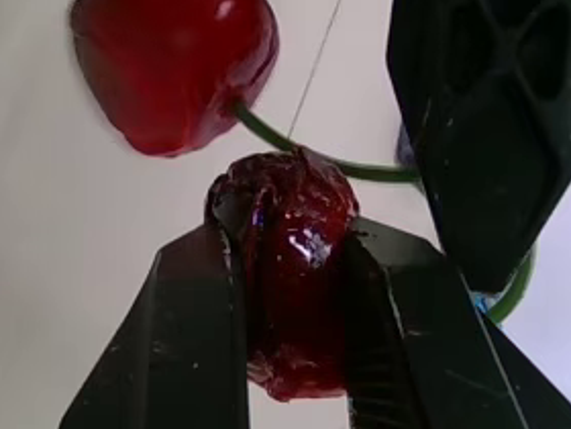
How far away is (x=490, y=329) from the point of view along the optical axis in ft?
0.256

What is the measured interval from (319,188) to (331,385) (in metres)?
0.024

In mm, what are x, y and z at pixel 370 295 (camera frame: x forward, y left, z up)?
(83, -8, -8)

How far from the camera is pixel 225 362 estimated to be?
0.219 ft

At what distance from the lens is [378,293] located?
0.082 metres

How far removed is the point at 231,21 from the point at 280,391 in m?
0.058

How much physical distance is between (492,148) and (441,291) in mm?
22

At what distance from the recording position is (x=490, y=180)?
95 mm

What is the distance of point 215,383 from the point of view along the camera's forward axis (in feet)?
0.213

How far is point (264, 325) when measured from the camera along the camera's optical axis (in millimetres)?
93

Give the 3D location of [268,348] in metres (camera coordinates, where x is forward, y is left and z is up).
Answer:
(0.094, 0.002, -0.015)

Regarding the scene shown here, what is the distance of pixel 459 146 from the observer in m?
0.095

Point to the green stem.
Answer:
(378,174)

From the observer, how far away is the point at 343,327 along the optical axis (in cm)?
9.6
